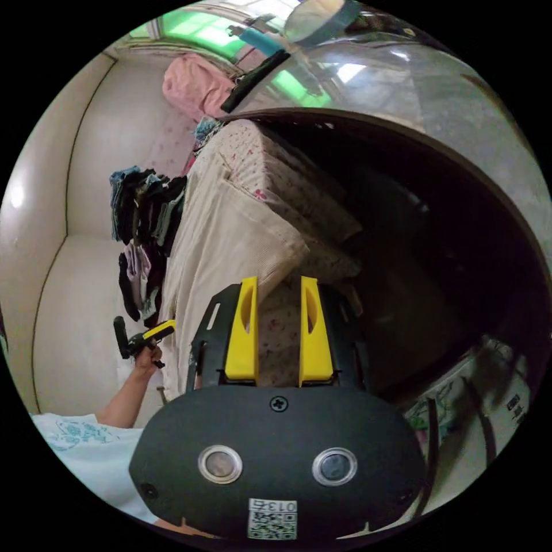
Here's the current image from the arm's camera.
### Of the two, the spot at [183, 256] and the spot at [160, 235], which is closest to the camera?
spot at [183, 256]

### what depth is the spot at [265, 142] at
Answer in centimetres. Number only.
20.0

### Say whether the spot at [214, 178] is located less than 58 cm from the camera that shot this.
yep

